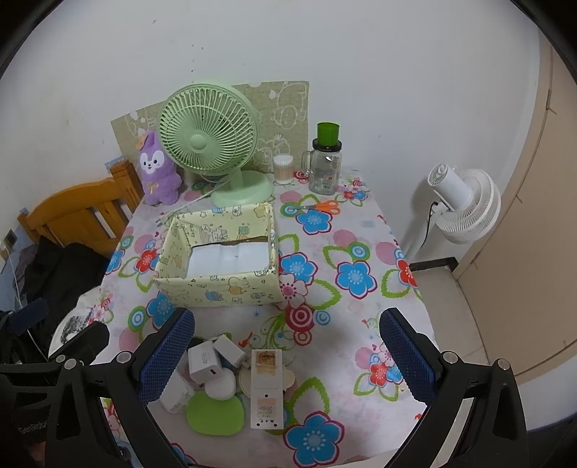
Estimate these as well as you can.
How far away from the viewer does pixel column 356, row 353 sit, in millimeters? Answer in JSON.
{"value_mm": 310}
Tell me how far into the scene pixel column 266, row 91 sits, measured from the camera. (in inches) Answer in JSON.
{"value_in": 18.8}
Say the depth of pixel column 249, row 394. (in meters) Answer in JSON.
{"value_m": 0.272}
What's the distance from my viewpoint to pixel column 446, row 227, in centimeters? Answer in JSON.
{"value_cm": 61.5}
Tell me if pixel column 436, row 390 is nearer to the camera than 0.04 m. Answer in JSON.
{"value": false}
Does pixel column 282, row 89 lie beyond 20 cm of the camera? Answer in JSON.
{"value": true}
